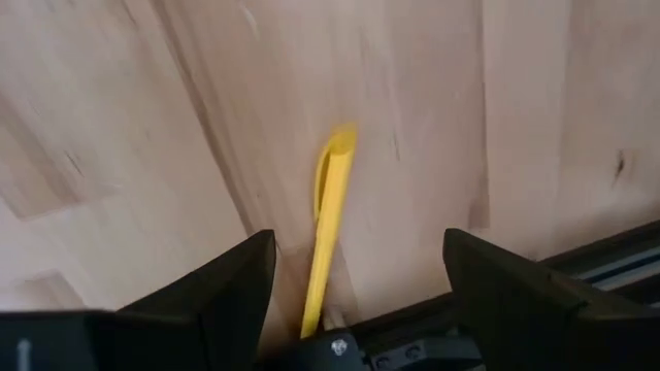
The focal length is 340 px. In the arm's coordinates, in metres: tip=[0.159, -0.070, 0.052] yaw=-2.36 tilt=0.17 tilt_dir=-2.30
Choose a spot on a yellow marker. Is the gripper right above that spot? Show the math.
Yellow marker: pixel (335, 160)
Where the gripper would land: (331, 182)
Gap right in the image ≈ 0.002 m
Gap up in the image ≈ 0.012 m
Image right, in the arm's axes = (cos(yaw), sin(yaw)) = (cos(-2.36), sin(-2.36)) = (-0.710, -0.704)
Image up, in the arm's axes = (-sin(yaw), cos(yaw)) = (0.704, -0.710)
Move = gap right × image right + gap up × image up = 0.002 × (-0.710, -0.704) + 0.012 × (0.704, -0.710) = (0.007, -0.010) m
Target = tip + move = (0.159, -0.070) + (0.007, -0.010) = (0.166, -0.080) m
Distance to move = √(0.007² + (-0.010)²) = 0.012 m
Lined up (within 0.02 m)? 0.012 < 0.02, so yes
